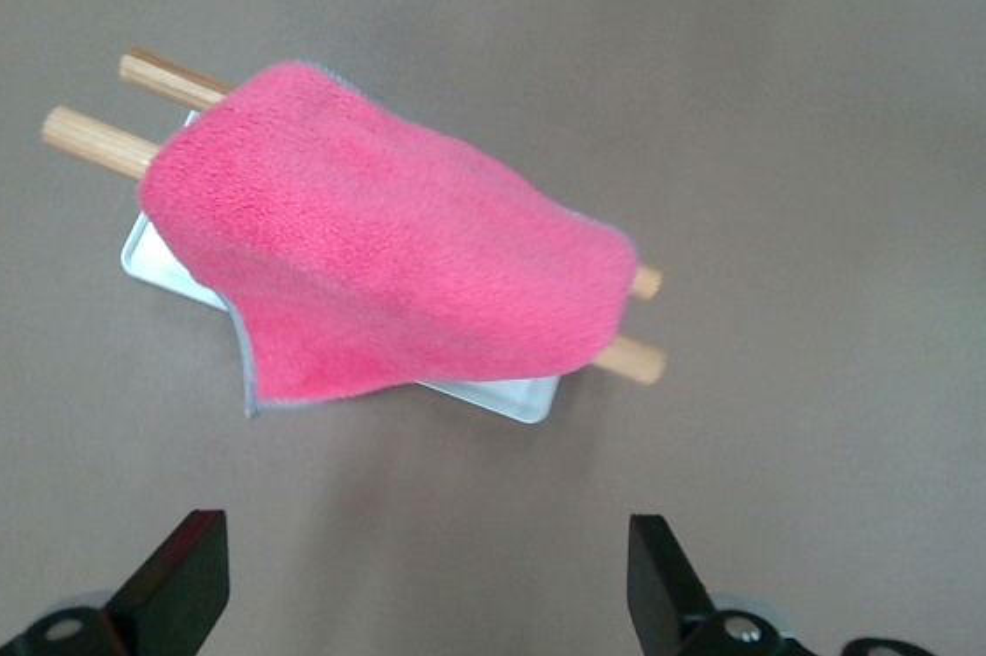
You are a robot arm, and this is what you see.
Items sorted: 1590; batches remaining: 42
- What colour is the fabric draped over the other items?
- The fabric is bright pink with a greyish edge.
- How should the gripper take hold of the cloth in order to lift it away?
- Pinch a loose edge and lift gently.
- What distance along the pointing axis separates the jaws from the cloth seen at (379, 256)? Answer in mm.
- 79mm
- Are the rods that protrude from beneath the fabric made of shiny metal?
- No, they appear to be wooden.
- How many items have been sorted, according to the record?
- 1590 items
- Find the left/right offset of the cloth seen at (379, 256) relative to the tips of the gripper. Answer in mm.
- 23mm left
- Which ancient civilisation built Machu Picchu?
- The Inca civilisation
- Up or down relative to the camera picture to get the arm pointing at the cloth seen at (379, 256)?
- Up
